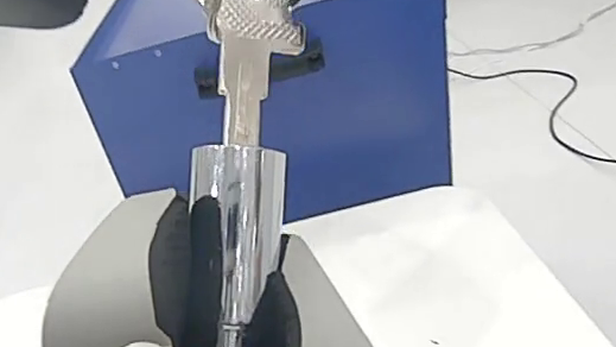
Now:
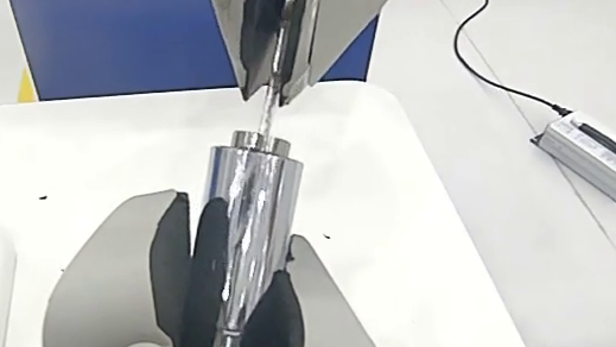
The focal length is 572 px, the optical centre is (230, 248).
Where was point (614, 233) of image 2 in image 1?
out of view
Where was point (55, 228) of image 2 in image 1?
out of view
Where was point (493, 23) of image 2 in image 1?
[587, 101]
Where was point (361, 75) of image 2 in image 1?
[446, 180]
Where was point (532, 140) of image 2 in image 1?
out of view
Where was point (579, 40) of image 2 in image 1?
out of view
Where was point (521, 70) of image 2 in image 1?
out of view
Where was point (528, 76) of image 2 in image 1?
out of view
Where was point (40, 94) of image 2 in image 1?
hidden
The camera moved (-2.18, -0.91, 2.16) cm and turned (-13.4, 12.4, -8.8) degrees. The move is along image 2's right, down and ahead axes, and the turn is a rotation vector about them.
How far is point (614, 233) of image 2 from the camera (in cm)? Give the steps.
In image 1: out of view, so can't triangulate
Estimated depth ≈ 129.1 cm
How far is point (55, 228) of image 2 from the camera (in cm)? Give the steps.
In image 1: out of view, so can't triangulate
Estimated depth ≈ 48.9 cm
